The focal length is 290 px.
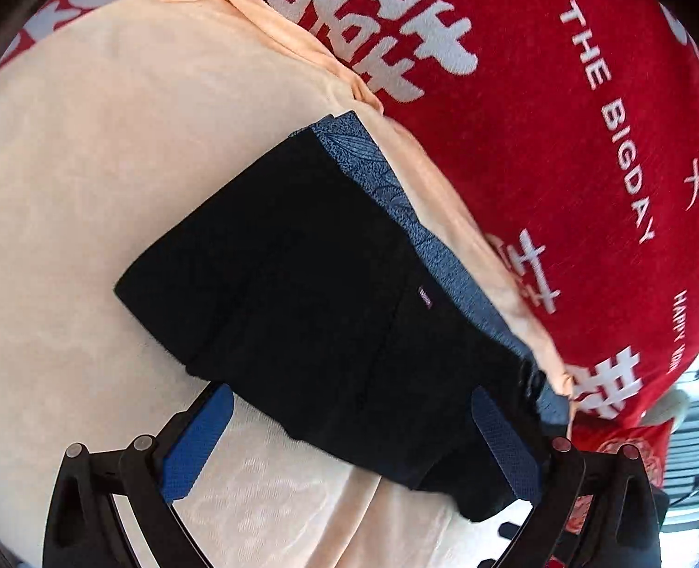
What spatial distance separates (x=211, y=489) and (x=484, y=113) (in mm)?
395

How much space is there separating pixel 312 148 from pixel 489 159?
21.4cm

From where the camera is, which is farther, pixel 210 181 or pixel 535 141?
pixel 535 141

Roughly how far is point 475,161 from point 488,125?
49 millimetres

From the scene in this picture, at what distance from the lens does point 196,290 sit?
0.428 ft

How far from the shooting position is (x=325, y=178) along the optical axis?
19.0 centimetres

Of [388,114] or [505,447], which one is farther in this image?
[388,114]

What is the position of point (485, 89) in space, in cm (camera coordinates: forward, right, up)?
(22.2, 14.0, 20.5)

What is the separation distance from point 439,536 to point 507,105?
0.46 meters

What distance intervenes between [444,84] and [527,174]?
141 mm

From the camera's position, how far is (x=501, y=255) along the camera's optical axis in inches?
14.11

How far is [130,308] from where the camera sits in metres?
0.11

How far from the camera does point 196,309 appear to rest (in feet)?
0.42

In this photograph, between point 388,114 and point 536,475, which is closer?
point 536,475

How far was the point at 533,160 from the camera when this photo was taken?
0.26 metres

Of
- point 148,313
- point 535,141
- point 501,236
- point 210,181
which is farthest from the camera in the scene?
point 501,236

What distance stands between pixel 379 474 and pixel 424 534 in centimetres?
11.2

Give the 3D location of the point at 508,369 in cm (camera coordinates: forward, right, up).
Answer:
(26.8, 17.5, -9.1)

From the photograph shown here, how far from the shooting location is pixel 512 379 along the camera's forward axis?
0.27m

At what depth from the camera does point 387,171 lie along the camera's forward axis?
224 mm

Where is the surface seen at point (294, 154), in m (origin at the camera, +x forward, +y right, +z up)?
(0.179, -0.037, 0.089)

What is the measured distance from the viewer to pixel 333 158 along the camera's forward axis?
7.74 inches

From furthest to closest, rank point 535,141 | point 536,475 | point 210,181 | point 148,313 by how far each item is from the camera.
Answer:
point 535,141 > point 210,181 > point 148,313 > point 536,475
